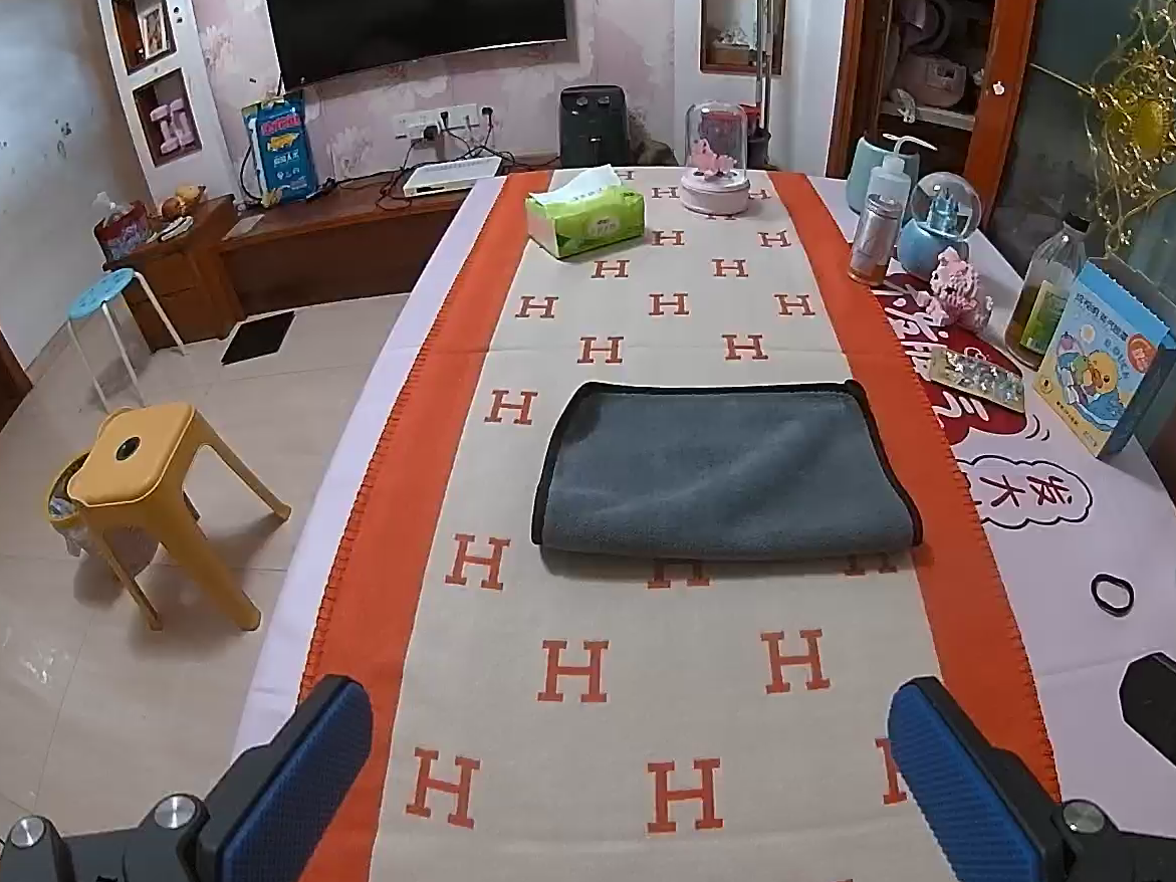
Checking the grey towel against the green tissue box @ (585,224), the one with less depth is the grey towel.
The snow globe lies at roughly 0.682 m from the camera.
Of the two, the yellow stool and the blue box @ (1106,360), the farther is the yellow stool.
